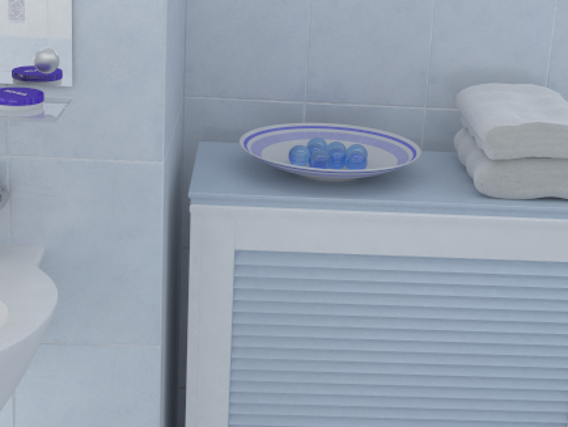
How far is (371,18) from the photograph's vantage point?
93.2 inches

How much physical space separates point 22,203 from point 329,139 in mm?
660

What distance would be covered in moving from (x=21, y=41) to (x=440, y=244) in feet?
2.64

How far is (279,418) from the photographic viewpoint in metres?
2.20

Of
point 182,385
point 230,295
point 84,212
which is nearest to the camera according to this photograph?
point 84,212

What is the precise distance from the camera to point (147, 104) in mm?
1900

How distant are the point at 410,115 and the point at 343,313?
0.52 meters

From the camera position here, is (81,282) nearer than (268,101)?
Yes

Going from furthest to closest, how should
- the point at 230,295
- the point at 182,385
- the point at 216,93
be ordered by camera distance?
the point at 182,385 → the point at 216,93 → the point at 230,295

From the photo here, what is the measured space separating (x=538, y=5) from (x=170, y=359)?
1038 millimetres

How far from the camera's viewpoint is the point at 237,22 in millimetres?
2365

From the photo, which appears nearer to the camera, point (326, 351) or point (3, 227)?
point (3, 227)

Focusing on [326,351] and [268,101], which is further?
[268,101]

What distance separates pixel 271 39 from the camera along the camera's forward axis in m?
2.38

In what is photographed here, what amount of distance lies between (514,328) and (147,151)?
76 cm

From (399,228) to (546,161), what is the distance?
0.95ft

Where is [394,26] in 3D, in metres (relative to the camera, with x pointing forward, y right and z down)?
(2.37, 0.23, -0.38)

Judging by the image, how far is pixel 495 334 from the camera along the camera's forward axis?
215 cm

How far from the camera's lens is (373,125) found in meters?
2.44

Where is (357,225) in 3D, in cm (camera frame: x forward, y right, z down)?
(207, 13, 2)

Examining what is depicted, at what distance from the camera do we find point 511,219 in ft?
6.80

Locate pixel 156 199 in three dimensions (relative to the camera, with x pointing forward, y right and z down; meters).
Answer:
(1.95, -0.21, -0.02)

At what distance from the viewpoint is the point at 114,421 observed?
208 cm
